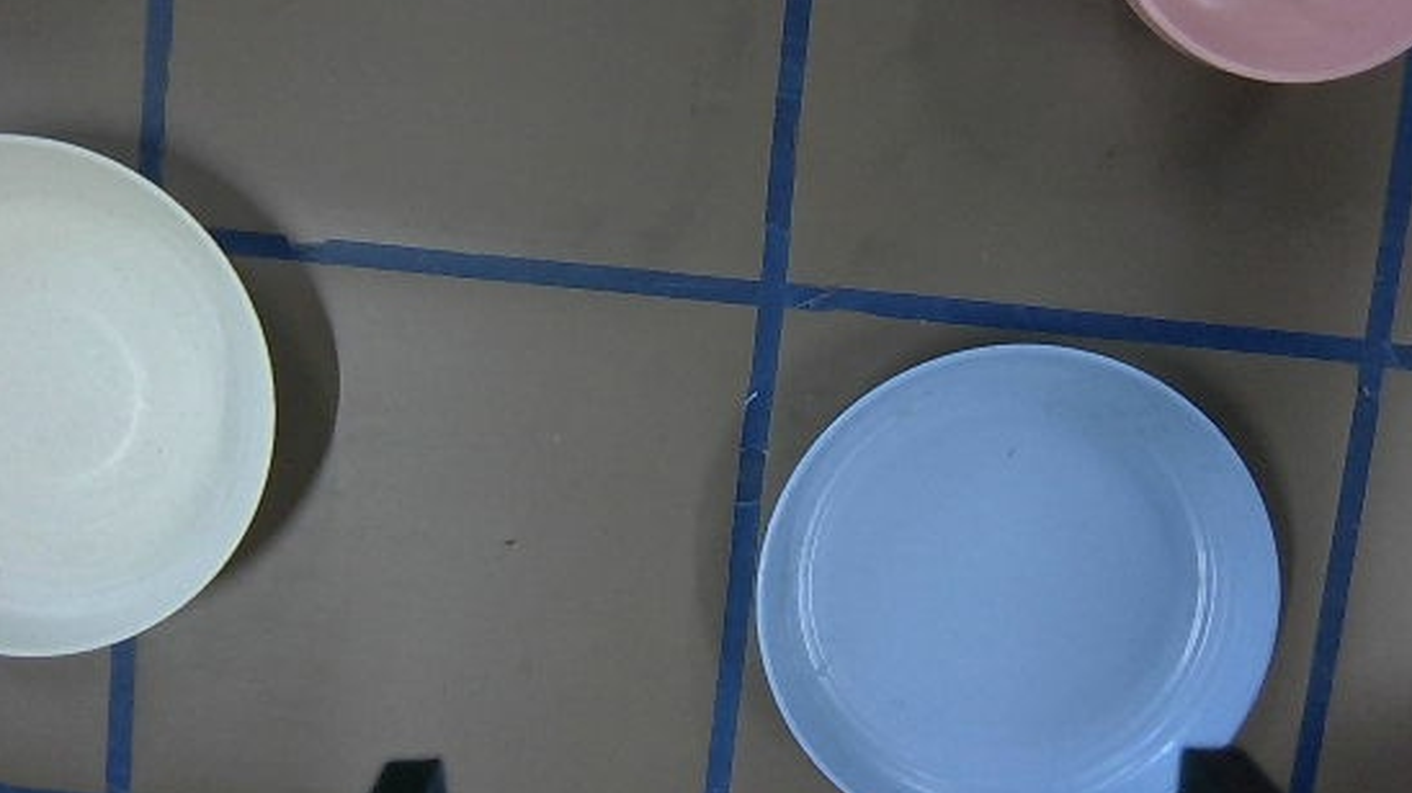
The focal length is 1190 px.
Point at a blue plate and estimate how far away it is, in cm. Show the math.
Position in the image: (1016, 580)
Edge pixels: (832, 780), (1200, 412)
Apparent size = sqrt((1200 - 832)^2 + (780 - 412)^2) = 520 px
Real size: about 20.3 cm
Distance from the camera = focal length * real size / apparent size = 1190 * 20.3 / 520 = 46.5 cm
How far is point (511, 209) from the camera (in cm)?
46.8
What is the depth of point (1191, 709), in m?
0.480
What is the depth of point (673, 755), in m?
0.492
